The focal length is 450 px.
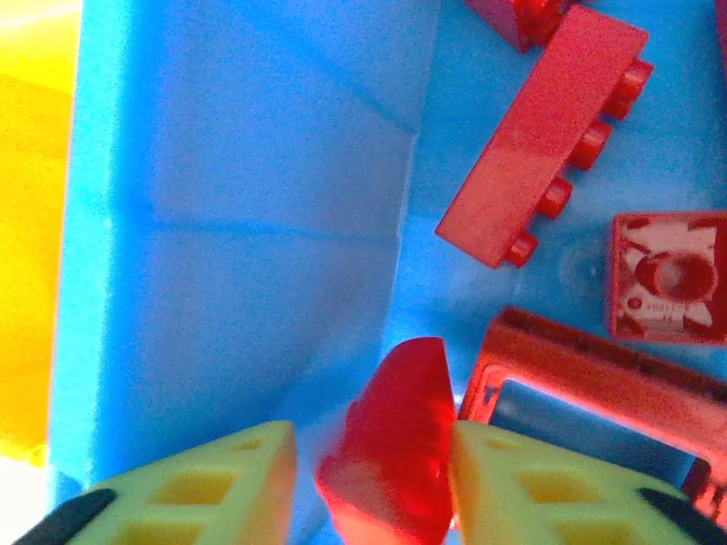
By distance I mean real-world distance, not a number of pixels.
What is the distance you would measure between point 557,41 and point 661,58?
0.040 metres

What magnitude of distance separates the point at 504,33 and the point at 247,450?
13.4 cm

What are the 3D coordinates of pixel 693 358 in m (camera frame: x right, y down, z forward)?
(0.091, 0.023, 0.122)

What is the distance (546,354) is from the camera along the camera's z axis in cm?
10.9

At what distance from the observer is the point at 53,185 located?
0.595ft

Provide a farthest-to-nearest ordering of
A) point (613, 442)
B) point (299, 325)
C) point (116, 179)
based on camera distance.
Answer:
point (613, 442) > point (299, 325) > point (116, 179)

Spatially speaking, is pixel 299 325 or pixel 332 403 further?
pixel 332 403

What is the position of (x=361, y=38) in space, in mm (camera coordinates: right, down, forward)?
(-1, -59, 109)

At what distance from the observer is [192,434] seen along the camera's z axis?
0.082m

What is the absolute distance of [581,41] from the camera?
10.3 centimetres

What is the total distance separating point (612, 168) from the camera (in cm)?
12.8

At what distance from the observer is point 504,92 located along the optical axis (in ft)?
0.458

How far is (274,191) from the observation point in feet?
0.297

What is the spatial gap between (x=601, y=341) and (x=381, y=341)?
0.072m

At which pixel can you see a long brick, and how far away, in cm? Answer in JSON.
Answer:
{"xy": [545, 136], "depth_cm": 10.8}

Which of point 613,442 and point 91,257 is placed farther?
point 613,442

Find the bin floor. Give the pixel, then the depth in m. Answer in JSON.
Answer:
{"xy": [456, 127], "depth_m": 0.146}

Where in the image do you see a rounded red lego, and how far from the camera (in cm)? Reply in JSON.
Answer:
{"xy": [392, 454], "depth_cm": 9.6}

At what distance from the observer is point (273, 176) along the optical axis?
0.089 m
